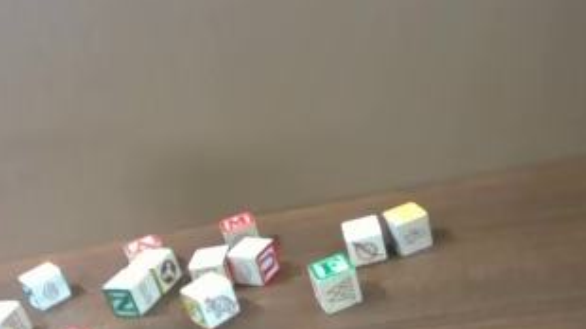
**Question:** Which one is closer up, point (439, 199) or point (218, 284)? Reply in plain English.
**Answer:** Between point (439, 199) and point (218, 284), the lens is nearest to point (218, 284).

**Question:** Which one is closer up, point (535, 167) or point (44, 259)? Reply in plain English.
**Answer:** Between point (535, 167) and point (44, 259), the lens is nearest to point (535, 167).

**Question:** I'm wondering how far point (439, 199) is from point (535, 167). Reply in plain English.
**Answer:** The Euclidean distance from point (535, 167) to point (439, 199) measures 106 mm.

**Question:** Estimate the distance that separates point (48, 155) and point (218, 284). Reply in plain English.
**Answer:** A string stretched from point (48, 155) to point (218, 284) would measure 284 mm.

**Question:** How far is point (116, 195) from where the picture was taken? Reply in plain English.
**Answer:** Point (116, 195) is at a depth of 668 mm.

